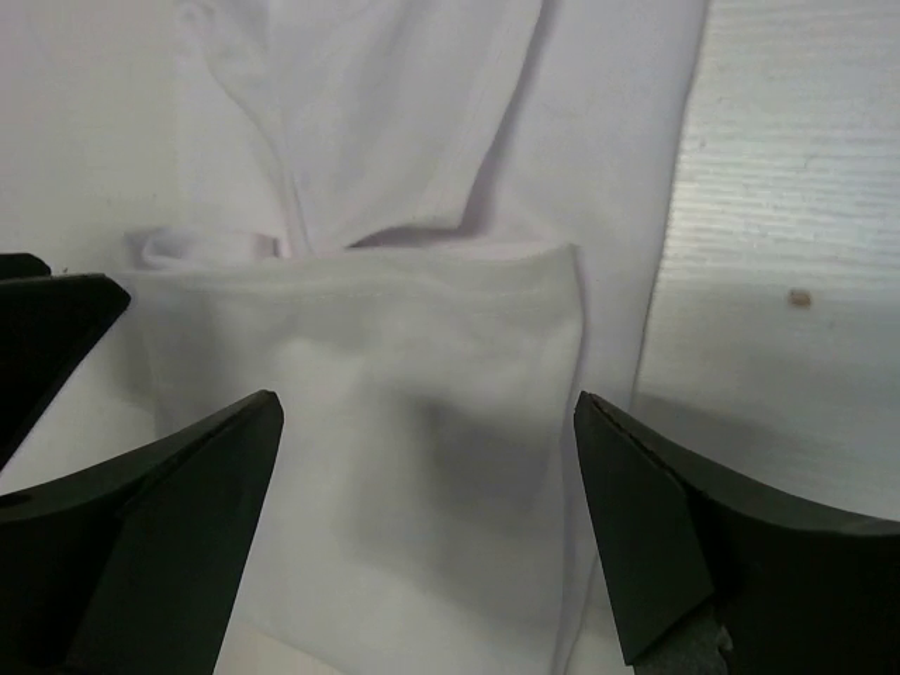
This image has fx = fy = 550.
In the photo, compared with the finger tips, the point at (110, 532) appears lower.
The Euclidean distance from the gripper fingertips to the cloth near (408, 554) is 10.9 centimeters.
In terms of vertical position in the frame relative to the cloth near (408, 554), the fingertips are further up.
